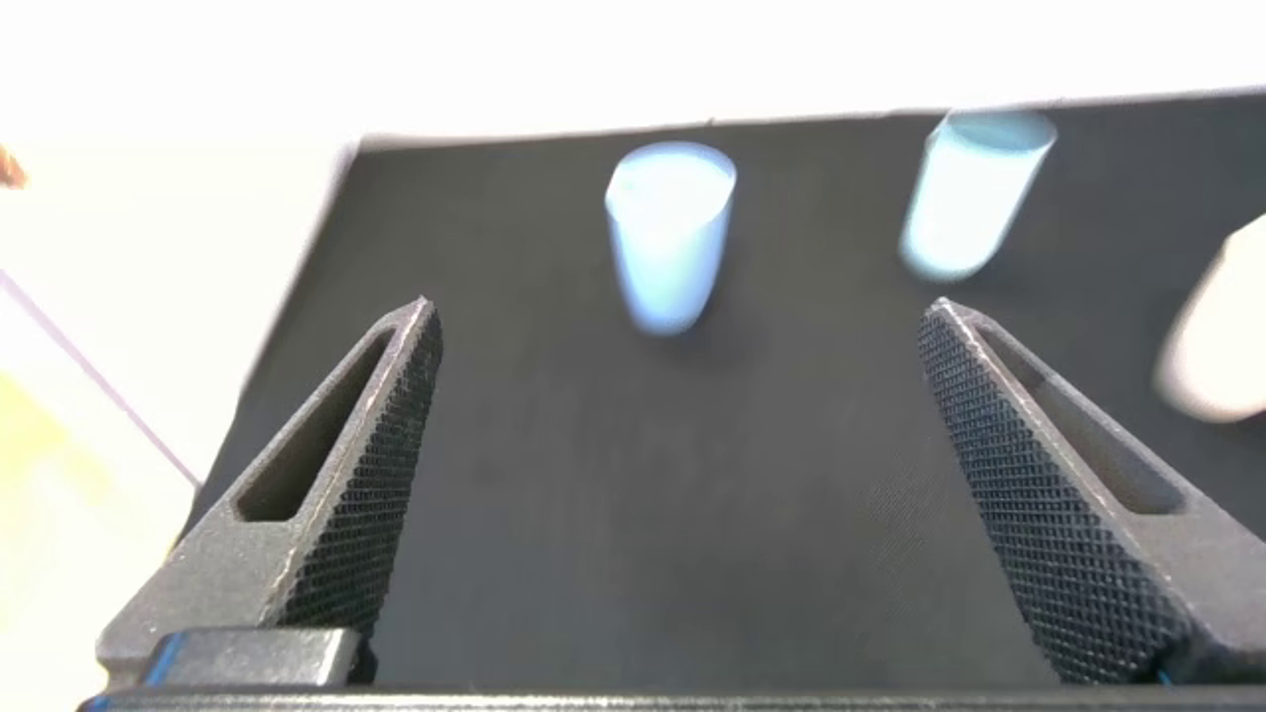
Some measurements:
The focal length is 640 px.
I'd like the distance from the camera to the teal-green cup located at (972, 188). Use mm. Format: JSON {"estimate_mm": 430}
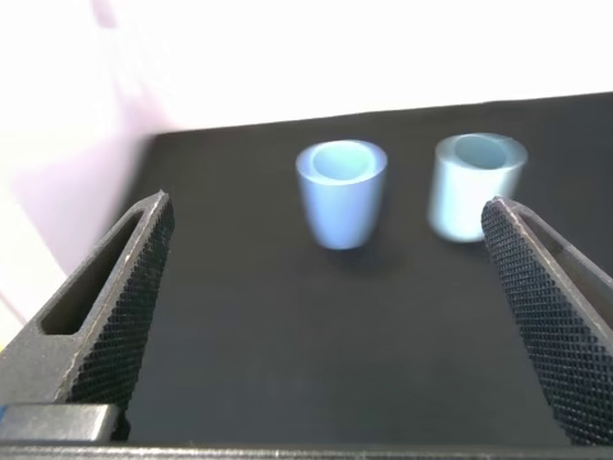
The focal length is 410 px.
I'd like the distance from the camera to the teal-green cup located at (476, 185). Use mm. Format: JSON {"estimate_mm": 396}
